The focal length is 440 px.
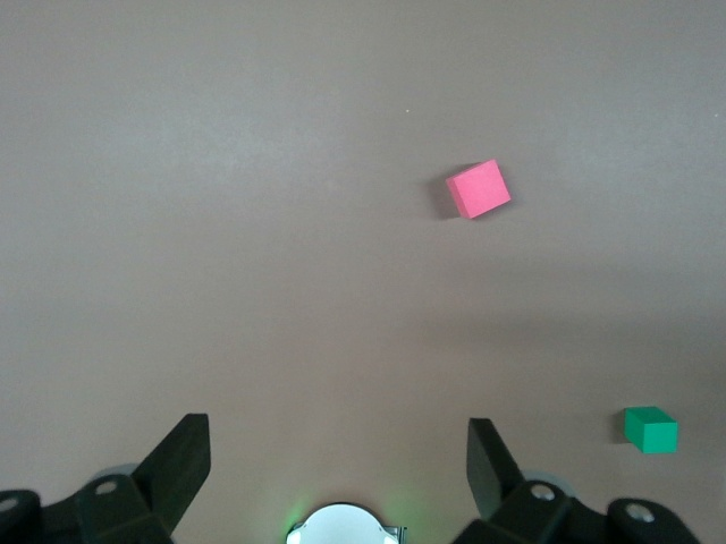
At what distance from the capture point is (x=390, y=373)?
69.2cm

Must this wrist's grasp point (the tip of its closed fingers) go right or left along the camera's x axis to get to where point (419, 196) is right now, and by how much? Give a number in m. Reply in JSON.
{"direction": "right", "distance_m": 0.087}

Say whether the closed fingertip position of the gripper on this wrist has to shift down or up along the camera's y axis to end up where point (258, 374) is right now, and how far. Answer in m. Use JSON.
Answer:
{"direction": "down", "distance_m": 0.093}

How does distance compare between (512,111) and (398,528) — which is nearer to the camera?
(512,111)

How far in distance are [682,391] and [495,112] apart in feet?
1.727

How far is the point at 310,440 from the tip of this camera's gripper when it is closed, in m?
0.595

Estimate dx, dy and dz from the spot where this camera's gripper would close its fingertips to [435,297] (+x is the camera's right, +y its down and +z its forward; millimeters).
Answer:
(114, -31, 504)

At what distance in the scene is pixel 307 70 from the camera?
61.1 cm

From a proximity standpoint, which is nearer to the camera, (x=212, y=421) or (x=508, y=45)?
(x=508, y=45)

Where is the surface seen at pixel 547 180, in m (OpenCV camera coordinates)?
(0.261, -0.139, 0.632)

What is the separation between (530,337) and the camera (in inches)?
26.64

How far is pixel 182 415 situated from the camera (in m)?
0.713

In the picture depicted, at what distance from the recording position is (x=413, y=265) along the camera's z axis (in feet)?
2.163

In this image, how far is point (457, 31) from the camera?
0.598 metres

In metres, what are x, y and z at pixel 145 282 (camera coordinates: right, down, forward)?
(-0.340, 0.009, 0.673)

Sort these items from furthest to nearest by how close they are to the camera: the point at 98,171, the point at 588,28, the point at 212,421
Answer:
1. the point at 212,421
2. the point at 98,171
3. the point at 588,28

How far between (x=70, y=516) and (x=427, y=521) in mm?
754

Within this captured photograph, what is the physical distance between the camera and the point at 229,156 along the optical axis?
63.5 cm

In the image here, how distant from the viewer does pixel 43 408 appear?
0.716m

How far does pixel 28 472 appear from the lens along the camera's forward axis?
738 millimetres

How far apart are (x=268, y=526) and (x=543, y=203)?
693 mm

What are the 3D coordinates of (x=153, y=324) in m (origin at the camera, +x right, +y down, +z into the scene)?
(-0.333, 0.075, 0.685)

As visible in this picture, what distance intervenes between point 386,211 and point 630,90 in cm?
37.8

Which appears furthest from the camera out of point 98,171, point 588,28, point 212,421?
point 212,421

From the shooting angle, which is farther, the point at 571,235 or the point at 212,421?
the point at 212,421

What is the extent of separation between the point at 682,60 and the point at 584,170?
0.189 metres

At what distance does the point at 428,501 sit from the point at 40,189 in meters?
0.782
